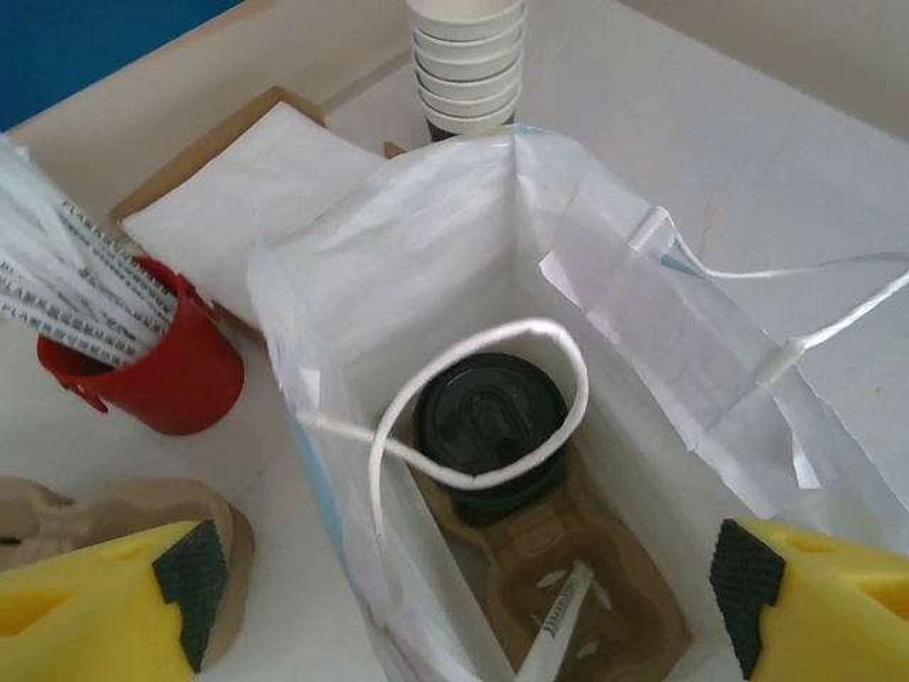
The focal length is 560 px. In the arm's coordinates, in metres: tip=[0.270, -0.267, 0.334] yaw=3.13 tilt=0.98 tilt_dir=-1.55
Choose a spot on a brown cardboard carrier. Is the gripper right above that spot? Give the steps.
Brown cardboard carrier: at (625, 551)
Spot straight below the gripper: (491, 634)
Error right in the picture: about 0.085 m
Error up in the picture: about 0.045 m
Picture right, in the arm's axes = (cos(yaw), sin(yaw)) = (cos(3.13), sin(3.13)) = (-1.000, 0.012)
Picture up, in the arm's axes = (-sin(yaw), cos(yaw)) = (-0.012, -1.000)
Move = error right * picture right + error up * picture up = 0.085 * (-1.000, 0.012) + 0.045 * (-0.012, -1.000) = (-0.086, -0.044) m
Target = tip + move = (0.270, -0.267) + (-0.086, -0.044) = (0.184, -0.311) m
Length of the move = sqrt((-0.086)^2 + (-0.044)^2) = 0.097 m
Lined up (within 0.02 m)? 0.097 >= 0.02, so no
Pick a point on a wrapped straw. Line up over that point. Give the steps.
Wrapped straw: at (554, 625)
Spot straight below the gripper: (491, 634)
Error right in the picture: about 0.029 m
Error up in the picture: about -0.002 m
Picture right, in the arm's axes = (cos(yaw), sin(yaw)) = (cos(3.13), sin(3.13)) = (-1.000, 0.012)
Picture up, in the arm's axes = (-sin(yaw), cos(yaw)) = (-0.012, -1.000)
Move = error right * picture right + error up * picture up = 0.029 * (-1.000, 0.012) + (-0.002) * (-0.012, -1.000) = (-0.029, 0.002) m
Target = tip + move = (0.270, -0.267) + (-0.029, 0.002) = (0.241, -0.265) m
Length of the move = sqrt((-0.029)^2 + 0.002^2) = 0.029 m
Lined up before the move (within 0.02 m)? 0.029 >= 0.02, so no
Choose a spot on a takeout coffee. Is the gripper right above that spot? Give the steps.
Takeout coffee: at (494, 426)
Spot straight below the gripper: (491, 634)
Error right in the picture: about 0.007 m
Error up in the picture: about 0.097 m
Picture right, in the arm's axes = (cos(yaw), sin(yaw)) = (cos(3.13), sin(3.13)) = (-1.000, 0.012)
Picture up, in the arm's axes = (-sin(yaw), cos(yaw)) = (-0.012, -1.000)
Move = error right * picture right + error up * picture up = 0.007 * (-1.000, 0.012) + 0.097 * (-0.012, -1.000) = (-0.008, -0.097) m
Target = tip + move = (0.270, -0.267) + (-0.008, -0.097) = (0.262, -0.364) m
Length of the move = sqrt((-0.008)^2 + (-0.097)^2) = 0.097 m
Lined up (within 0.02 m)? 0.097 >= 0.02, so no
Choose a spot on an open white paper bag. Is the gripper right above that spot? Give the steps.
Open white paper bag: at (426, 256)
Spot straight below the gripper: (491, 634)
Error right in the picture: about -0.022 m
Error up in the picture: about 0.150 m
Picture right, in the arm's axes = (cos(yaw), sin(yaw)) = (cos(3.13), sin(3.13)) = (-1.000, 0.012)
Picture up, in the arm's axes = (-sin(yaw), cos(yaw)) = (-0.012, -1.000)
Move = error right * picture right + error up * picture up = -0.022 * (-1.000, 0.012) + 0.150 * (-0.012, -1.000) = (0.020, -0.150) m
Target = tip + move = (0.270, -0.267) + (0.020, -0.150) = (0.290, -0.417) m
Length of the move = sqrt(0.020^2 + (-0.150)^2) = 0.151 m
Lined up (within 0.02 m)? 0.151 >= 0.02, so no
